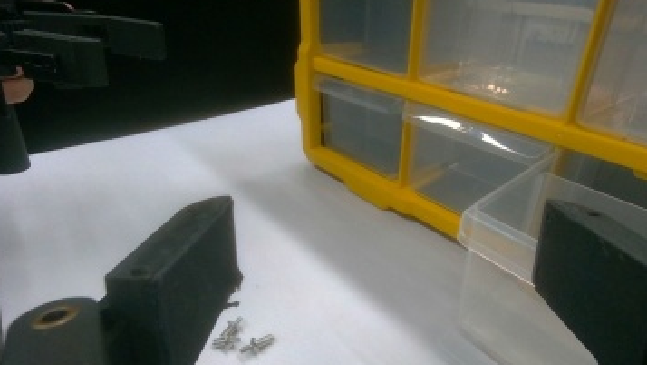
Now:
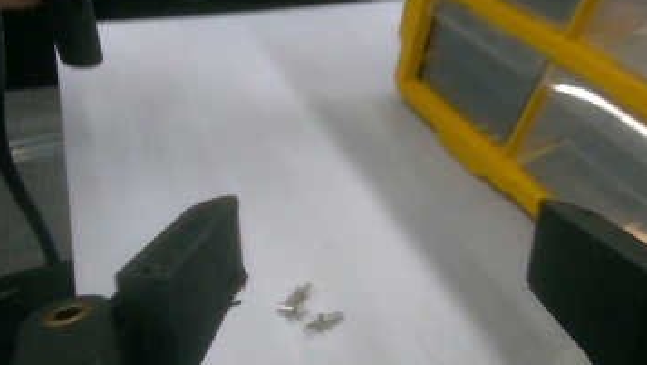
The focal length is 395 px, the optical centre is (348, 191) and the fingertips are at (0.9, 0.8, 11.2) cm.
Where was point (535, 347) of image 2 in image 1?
[454, 326]
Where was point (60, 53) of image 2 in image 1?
out of view
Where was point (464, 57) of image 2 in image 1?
[360, 124]
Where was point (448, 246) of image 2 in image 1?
[366, 266]
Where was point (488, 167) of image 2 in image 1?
[390, 198]
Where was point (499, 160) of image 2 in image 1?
[396, 190]
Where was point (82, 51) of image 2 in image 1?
[11, 159]
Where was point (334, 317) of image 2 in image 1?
[266, 339]
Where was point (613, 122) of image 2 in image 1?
[472, 135]
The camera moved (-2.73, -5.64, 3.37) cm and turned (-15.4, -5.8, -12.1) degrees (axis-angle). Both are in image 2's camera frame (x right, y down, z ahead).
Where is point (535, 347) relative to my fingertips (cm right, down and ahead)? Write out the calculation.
Same point in image 1: (454, 326)
Lens distortion: small
With the camera's turn undone = (454, 326) rotated by (15.4, 5.8, 12.1) degrees = (471, 240)
Parallax in y = 240 − 347 = -107 px
Pixels from centre = 240 − 191 = 49 px
Depth = (focal length × move down − pixels from centre × move ahead) / parallax = (395 × (-5.64) − 49 × 3.37) / (-107) = (-2227.8 − 165.13) / (-107) = -2392.93 / (-107) = 22.4 cm
Right of the camera = (x − centre x) × depth / focal length = (535 − 348) × 22.4 / 395 = 10.6 cm
Down from the camera = (y − centre y) × depth / focal length = (347 − 191) × 22.4 / 395 = 8.8 cm
From the fingertips = (right, down, depth) − fingertips = (10.6, 8.8, 22.4) − (0.9, 0.8, 11.2) = (9.7, 8.0, 11.2) cm
Between the fingers? no
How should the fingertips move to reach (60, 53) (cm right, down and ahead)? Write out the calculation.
Same point in image 1: out of view, so can't triangulate
Estimated depth ≈ 23.6 cm
Right of the camera ≈ -17.4 cm
Down from the camera ≈ -8.4 cm
From the fingertips = (right, down, depth) − fingertips = (-17.4, -8.4, 23.6) − (0.9, 0.8, 11.2) = (-18.3, -9.2, 12.4) cm
Between the fingers? no
